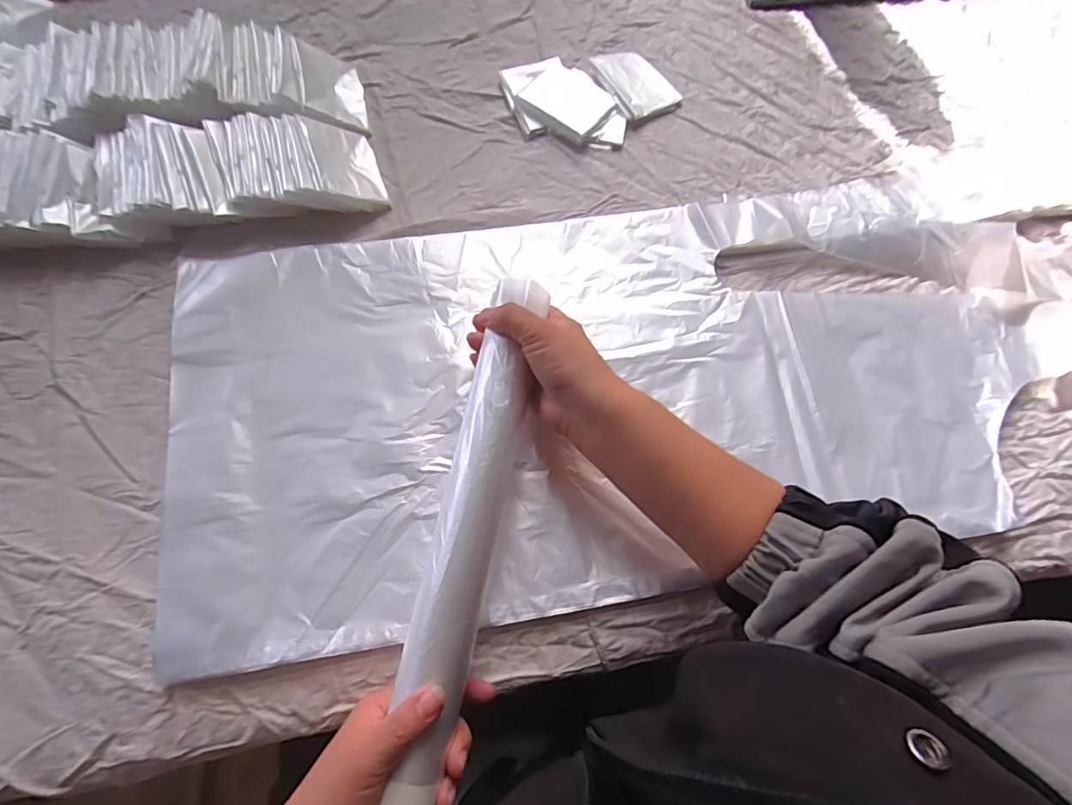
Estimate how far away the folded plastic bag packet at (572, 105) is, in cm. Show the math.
Opposite edges: (537, 76), (598, 130)
Actual size ≈ 8.0 cm
Size in the image = √((598 - 537)² + (130 - 76)²) = 81 px
Focal length ≈ 520 px
Distance from the camera = focal length · actual size / size in the image = 520 · 8.0 / 81 = 51.4 cm
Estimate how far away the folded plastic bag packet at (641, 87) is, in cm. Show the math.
Opposite edges: (588, 58), (682, 98)
Actual size ≈ 10.2 cm
Size in the image = √((682 - 588)² + (98 - 58)²) = 102 px
Distance from the camera = focal length · actual size / size in the image = 520 · 10.2 / 102 = 52.0 cm
